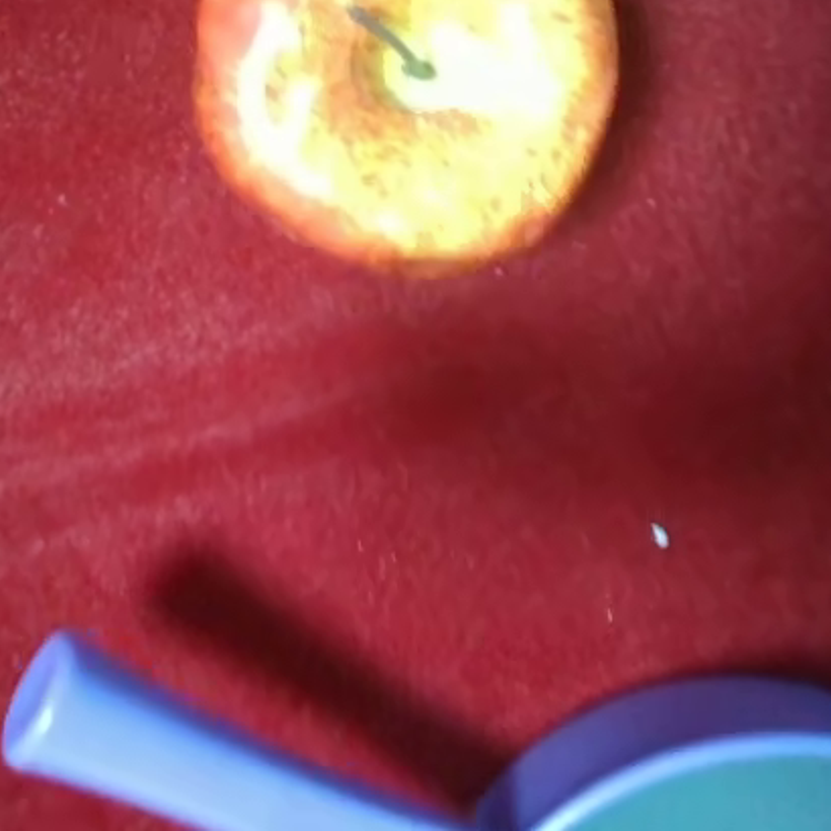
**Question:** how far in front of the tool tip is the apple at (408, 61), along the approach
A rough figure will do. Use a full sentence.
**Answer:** The axial distance from the jaws to the apple at (408, 61) is 10 centimeters.

